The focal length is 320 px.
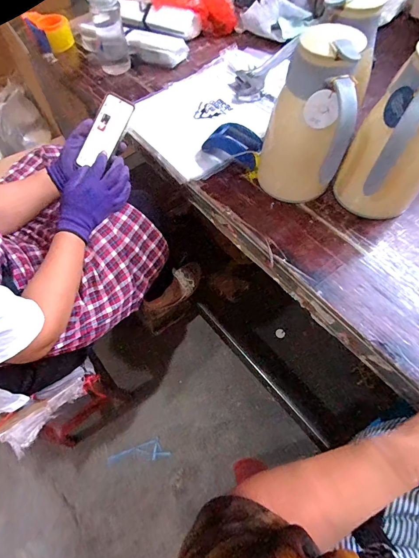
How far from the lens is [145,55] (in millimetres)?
878

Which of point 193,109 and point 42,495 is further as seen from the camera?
point 42,495

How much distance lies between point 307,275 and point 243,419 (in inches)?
29.24

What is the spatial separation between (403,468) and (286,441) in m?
0.818

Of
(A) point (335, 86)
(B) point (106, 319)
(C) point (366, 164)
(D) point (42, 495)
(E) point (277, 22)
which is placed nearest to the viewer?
(A) point (335, 86)

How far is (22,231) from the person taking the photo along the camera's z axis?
69.2cm

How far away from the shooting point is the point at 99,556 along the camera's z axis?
3.069 feet

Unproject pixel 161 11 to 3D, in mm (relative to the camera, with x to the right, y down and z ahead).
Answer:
(-143, -795, 942)

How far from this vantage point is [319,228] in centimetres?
60.0

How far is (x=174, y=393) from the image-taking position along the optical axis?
44.17 inches

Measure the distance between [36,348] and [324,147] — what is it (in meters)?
0.559

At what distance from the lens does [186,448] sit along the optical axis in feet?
3.466

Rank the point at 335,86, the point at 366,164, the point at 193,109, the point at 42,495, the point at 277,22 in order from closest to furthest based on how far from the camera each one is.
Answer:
the point at 335,86 → the point at 366,164 → the point at 193,109 → the point at 277,22 → the point at 42,495

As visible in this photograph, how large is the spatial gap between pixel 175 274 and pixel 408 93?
772 millimetres

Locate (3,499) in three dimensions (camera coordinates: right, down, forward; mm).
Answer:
(-669, 718, 1004)

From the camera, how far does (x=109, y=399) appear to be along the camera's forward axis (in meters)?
1.084

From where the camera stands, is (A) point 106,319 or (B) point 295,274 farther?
(A) point 106,319

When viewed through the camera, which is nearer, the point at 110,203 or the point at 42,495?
the point at 110,203

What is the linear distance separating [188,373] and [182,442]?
0.733 ft

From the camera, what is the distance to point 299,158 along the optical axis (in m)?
0.564

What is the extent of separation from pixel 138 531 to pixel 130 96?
4.108 feet

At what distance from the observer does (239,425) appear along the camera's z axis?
1.099 metres

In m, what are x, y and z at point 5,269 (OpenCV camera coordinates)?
(-0.364, -0.017, 0.549)
